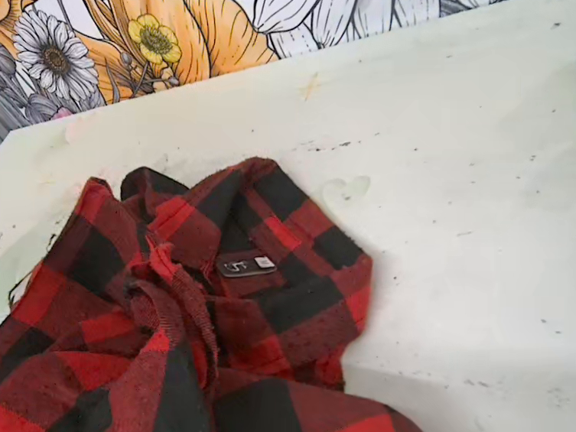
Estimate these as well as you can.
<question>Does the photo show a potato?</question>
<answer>No.</answer>
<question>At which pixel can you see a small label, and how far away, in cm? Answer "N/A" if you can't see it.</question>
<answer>(x=246, y=265), 34 centimeters</answer>
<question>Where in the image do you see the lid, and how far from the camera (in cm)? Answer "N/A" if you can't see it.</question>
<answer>N/A</answer>
